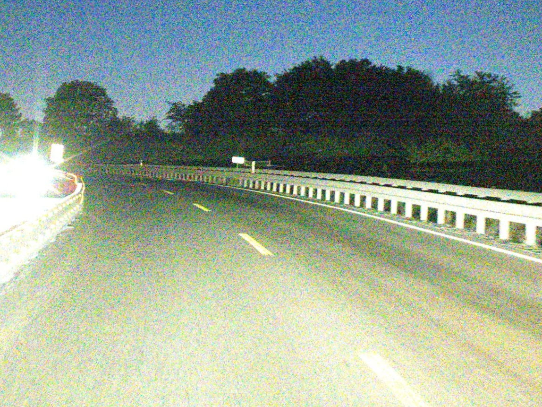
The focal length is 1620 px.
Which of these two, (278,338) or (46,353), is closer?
(46,353)

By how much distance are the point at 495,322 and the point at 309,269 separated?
20.2 feet

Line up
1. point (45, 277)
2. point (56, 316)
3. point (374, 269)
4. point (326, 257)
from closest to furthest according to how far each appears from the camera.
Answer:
point (56, 316)
point (45, 277)
point (374, 269)
point (326, 257)

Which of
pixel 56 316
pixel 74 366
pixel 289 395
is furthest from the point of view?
pixel 56 316

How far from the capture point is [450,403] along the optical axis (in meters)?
9.96

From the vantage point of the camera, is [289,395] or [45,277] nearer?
[289,395]

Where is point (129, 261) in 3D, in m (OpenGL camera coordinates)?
(-1.91, -0.78, -21.75)

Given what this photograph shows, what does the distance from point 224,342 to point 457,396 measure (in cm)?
325

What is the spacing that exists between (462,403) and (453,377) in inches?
43.3

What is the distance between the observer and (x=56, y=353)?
11933 millimetres

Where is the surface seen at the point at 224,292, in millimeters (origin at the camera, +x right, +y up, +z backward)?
(-494, -942, -17247)

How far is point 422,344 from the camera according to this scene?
12884 millimetres

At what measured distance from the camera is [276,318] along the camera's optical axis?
14.7 meters

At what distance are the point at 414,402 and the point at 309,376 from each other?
121cm

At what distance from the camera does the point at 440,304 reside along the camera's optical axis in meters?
16.3

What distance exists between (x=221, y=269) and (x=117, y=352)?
834 cm

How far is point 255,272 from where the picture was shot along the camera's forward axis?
20.0 metres

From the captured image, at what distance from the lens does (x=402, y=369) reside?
1142 centimetres

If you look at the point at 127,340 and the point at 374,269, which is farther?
the point at 374,269

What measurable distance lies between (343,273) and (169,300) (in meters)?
4.28

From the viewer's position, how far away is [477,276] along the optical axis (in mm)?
19757

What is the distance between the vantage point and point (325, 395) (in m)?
10.1

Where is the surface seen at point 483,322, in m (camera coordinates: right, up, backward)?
(1.90, -1.06, -14.57)
